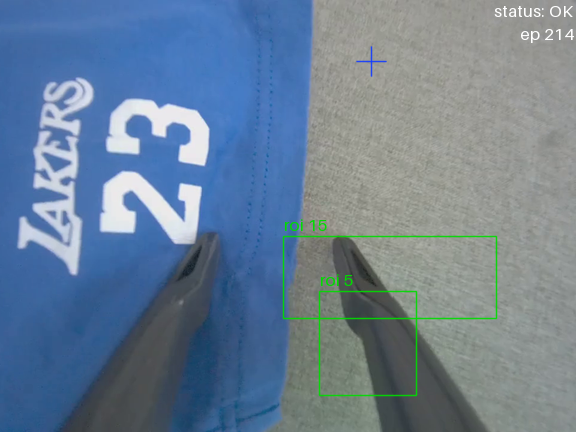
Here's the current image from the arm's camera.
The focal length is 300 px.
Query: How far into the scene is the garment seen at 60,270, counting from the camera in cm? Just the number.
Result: 8.7
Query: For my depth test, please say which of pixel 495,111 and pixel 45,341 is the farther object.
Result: pixel 495,111
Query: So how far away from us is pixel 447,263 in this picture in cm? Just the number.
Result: 11.0
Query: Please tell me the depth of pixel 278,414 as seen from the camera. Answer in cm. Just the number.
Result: 9.3
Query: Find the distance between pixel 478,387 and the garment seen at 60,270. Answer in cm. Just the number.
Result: 14.4
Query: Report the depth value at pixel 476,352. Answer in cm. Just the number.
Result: 10.6
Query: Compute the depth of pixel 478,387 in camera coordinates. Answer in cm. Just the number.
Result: 10.5
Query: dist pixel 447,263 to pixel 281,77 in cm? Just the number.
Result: 8.9
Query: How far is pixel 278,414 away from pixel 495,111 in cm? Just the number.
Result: 14.0
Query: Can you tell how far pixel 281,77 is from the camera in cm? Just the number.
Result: 10.7
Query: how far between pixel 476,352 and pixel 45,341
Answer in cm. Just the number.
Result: 14.2
